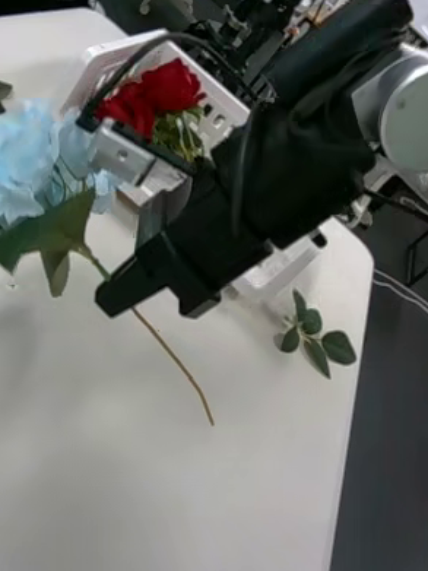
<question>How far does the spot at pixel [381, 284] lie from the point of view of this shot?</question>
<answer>292 cm</answer>
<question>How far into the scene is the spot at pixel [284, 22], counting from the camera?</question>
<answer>108 cm</answer>
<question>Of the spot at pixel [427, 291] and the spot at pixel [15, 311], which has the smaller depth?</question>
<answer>The spot at pixel [15, 311]</answer>
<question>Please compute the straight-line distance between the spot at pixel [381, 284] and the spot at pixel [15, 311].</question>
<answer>262 cm</answer>
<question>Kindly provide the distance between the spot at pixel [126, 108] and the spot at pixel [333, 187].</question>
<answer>46 cm</answer>
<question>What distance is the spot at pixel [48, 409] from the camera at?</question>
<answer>47 cm</answer>
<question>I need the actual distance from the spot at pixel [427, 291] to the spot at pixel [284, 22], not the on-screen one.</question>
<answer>244 cm</answer>
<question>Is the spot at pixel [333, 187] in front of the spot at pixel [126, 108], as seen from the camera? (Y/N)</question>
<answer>Y</answer>
